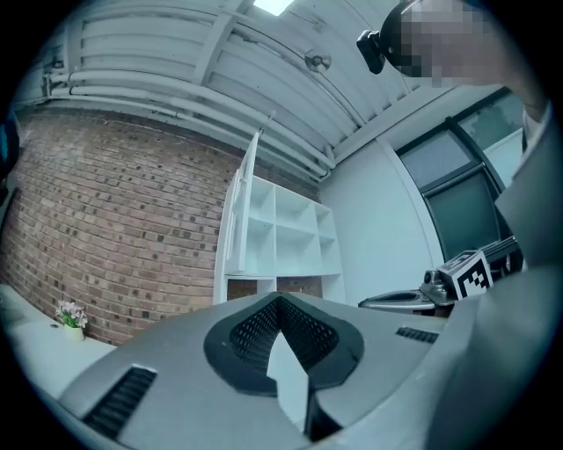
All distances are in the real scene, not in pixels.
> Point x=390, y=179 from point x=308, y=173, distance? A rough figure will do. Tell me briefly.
3 feet or so.
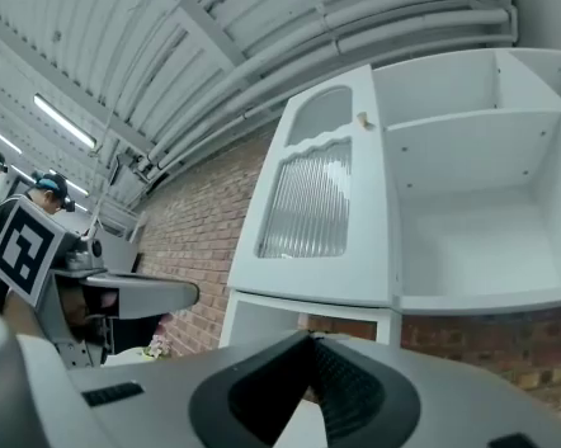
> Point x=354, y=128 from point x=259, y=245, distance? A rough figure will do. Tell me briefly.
1 foot or so.
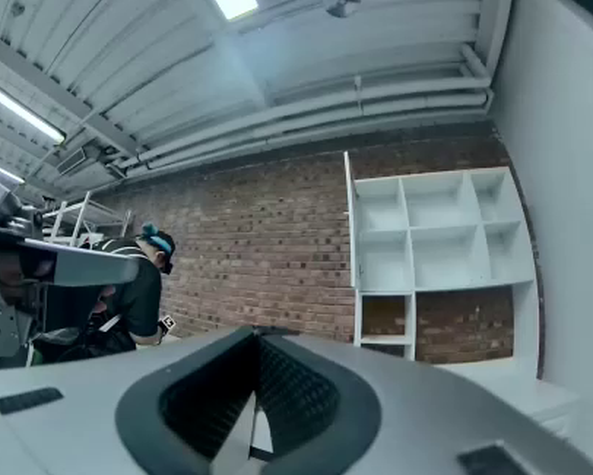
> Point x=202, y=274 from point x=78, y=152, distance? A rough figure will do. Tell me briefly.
8 feet or so.
